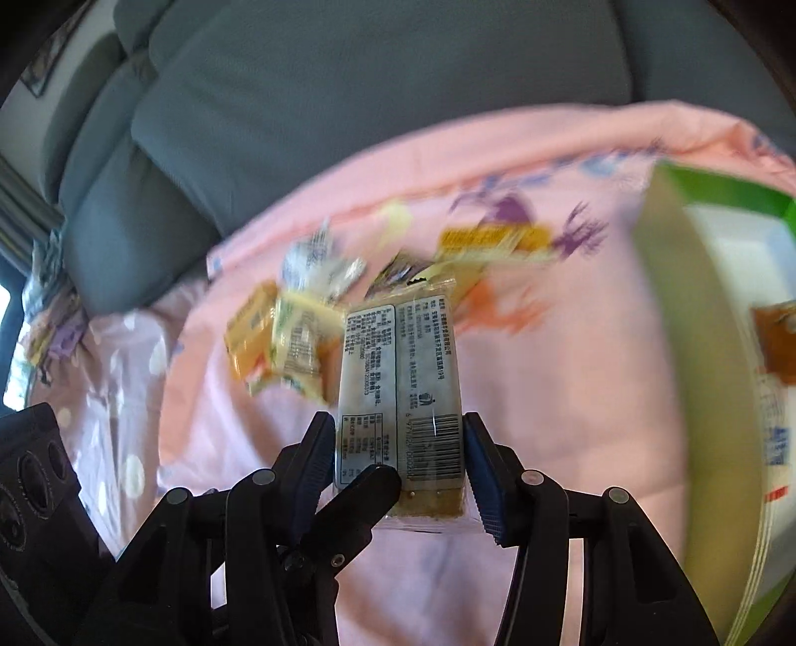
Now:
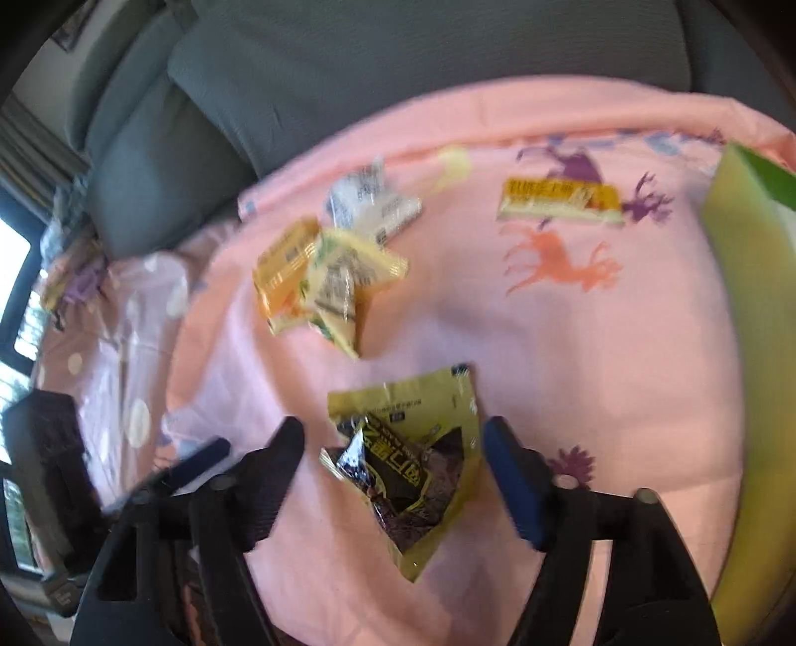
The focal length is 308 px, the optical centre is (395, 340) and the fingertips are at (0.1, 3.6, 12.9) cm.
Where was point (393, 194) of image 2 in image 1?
[339, 258]
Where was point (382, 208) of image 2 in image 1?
[329, 273]
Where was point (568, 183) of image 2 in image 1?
[499, 228]
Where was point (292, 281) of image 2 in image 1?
[259, 344]
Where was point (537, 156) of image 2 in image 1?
[469, 205]
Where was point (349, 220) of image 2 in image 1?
[302, 285]
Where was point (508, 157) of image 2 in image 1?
[444, 207]
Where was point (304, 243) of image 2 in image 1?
[265, 308]
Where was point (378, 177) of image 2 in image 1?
[326, 241]
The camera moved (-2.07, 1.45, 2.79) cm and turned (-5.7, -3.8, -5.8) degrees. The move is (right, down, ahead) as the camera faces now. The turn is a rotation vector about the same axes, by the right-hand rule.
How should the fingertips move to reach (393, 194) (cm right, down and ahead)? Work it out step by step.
Match in image 1: (339, 258)
Lens distortion: too large to triangulate
Estimated depth ~ 21.3 cm
Right of the camera ~ -0.2 cm
Down from the camera ~ -11.0 cm
Offset = (right, down, depth) - fingertips = (-0.2, -11.0, 21.3) - (0.1, 3.6, 12.9) = (-0.3, -14.6, 8.4) cm
Is that point where the fingertips would close? no
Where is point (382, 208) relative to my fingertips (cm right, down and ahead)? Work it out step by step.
Match in image 1: (329, 273)
Lens distortion: too large to triangulate
Estimated depth ~ 21.5 cm
Right of the camera ~ -1.0 cm
Down from the camera ~ -9.9 cm
Offset = (right, down, depth) - fingertips = (-1.0, -9.9, 21.5) - (0.1, 3.6, 12.9) = (-1.1, -13.5, 8.6) cm
Is that point where the fingertips would close? no
